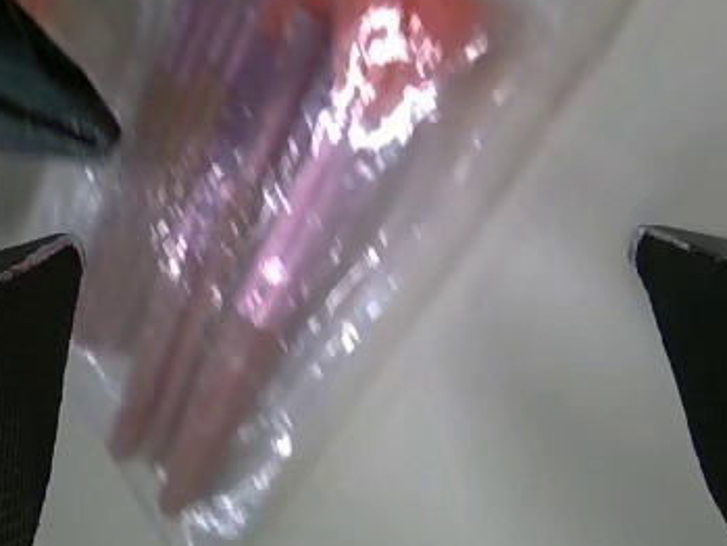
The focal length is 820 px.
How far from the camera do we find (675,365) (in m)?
0.099

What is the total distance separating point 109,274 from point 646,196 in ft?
0.352

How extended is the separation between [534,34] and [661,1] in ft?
0.053

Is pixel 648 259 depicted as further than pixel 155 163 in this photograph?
No

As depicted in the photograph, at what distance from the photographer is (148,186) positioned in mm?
156

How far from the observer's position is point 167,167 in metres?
0.151

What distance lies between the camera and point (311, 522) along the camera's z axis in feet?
0.451

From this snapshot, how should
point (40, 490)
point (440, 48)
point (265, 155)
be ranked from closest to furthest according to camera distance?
point (40, 490), point (440, 48), point (265, 155)

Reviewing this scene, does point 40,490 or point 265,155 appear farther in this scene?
point 265,155

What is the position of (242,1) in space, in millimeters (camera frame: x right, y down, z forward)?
(-21, -46, 135)

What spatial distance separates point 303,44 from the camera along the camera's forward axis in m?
0.124

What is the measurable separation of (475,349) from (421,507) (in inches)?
1.02

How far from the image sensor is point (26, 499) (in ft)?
0.261

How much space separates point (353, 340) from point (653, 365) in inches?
1.79

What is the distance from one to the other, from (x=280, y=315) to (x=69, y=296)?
0.046 metres

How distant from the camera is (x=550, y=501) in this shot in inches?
4.39

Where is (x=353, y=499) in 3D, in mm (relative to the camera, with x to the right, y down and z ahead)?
(-2, 35, 132)

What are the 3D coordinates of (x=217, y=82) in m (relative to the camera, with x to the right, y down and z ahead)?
(-0.026, -0.033, 0.139)

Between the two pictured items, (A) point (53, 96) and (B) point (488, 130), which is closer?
(B) point (488, 130)

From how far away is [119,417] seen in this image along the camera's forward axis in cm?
16.5

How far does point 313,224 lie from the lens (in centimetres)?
13.1

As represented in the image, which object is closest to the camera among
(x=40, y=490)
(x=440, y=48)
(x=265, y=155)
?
(x=40, y=490)
